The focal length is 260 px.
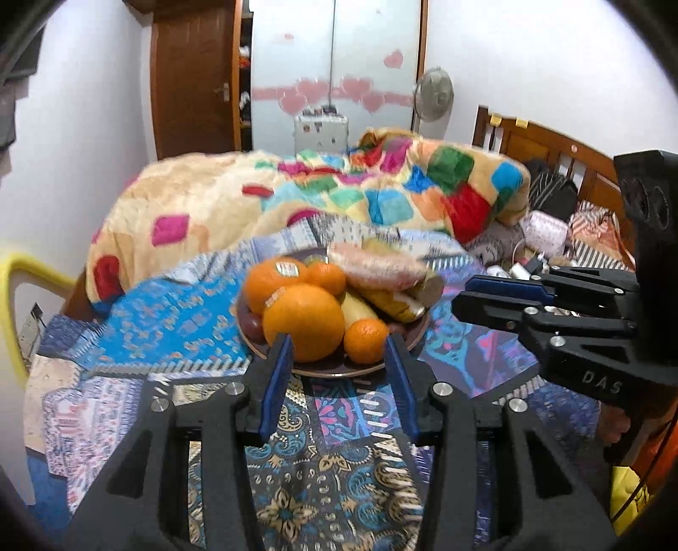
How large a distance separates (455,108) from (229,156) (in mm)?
1643

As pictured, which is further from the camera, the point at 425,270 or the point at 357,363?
the point at 425,270

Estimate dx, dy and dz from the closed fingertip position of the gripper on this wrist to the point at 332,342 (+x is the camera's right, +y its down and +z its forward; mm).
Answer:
(-5, 17, 60)

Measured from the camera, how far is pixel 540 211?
2.651 feet

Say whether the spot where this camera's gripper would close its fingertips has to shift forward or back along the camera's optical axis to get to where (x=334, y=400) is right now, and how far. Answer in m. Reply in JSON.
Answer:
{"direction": "forward", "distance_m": 0.058}

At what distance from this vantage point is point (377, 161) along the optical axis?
0.97 metres

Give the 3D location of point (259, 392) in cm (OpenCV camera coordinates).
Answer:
(-2.7, 3.9, 7.7)

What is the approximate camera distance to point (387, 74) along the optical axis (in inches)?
65.33

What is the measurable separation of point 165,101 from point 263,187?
2.28 meters

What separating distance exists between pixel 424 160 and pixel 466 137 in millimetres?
1166

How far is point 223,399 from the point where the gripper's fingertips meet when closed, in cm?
7.1

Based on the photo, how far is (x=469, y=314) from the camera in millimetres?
132

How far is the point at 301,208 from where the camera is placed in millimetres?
482

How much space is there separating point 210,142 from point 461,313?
266.5cm

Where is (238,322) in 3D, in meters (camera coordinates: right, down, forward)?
(-0.094, 0.046, 0.226)

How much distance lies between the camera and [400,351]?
10.0 centimetres

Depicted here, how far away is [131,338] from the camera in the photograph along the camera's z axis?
0.21 meters

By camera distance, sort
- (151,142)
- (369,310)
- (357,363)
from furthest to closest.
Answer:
(151,142) → (369,310) → (357,363)

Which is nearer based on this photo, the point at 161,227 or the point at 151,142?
the point at 161,227

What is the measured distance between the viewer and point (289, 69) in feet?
4.85

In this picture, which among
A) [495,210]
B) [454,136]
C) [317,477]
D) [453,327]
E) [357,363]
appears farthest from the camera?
[454,136]

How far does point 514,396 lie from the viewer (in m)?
0.18

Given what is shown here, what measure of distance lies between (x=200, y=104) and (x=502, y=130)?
249.0 cm

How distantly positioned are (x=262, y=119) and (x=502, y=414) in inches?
82.92

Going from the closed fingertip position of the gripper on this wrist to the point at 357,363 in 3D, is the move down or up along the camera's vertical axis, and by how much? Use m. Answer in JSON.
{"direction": "down", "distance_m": 0.037}

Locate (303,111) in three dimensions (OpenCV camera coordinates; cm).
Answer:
(-25.9, -113.9, 156.6)

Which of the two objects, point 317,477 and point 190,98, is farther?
point 190,98
